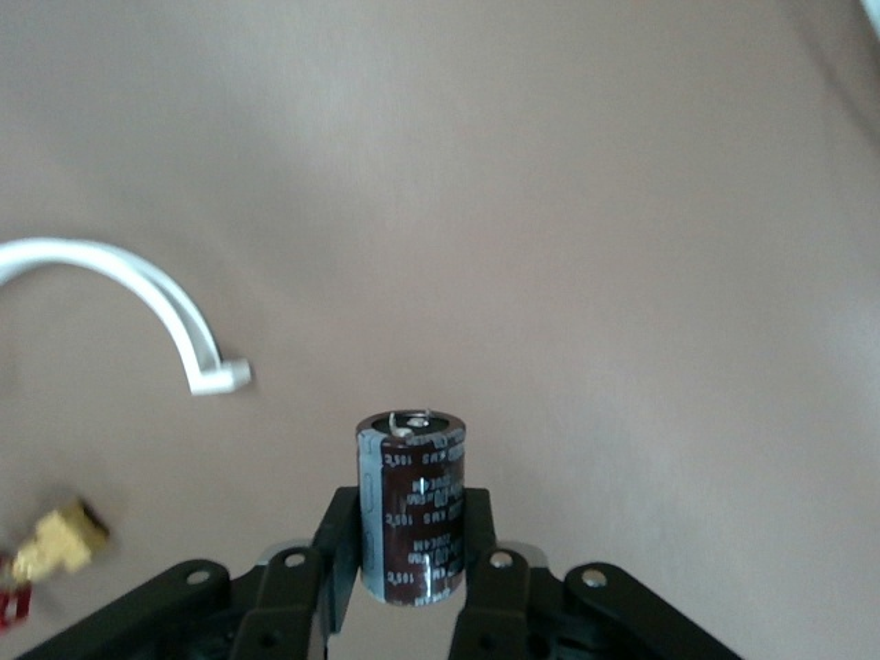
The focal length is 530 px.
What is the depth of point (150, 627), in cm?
9.5
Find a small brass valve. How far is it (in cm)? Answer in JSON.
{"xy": [58, 541], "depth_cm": 30.5}
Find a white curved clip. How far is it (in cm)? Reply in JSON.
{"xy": [132, 272], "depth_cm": 28.7}
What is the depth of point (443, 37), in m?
0.289
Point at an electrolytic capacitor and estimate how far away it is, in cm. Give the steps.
Location: (410, 508)
Edge pixels: (411, 410), (411, 605)
Size in the image = 605 - 410 = 195 px
Actual size ~ 5.1 cm
Distance = focal length * actual size / size in the image = 530 * 5.1 / 195 = 13.9 cm
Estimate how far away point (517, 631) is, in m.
0.089
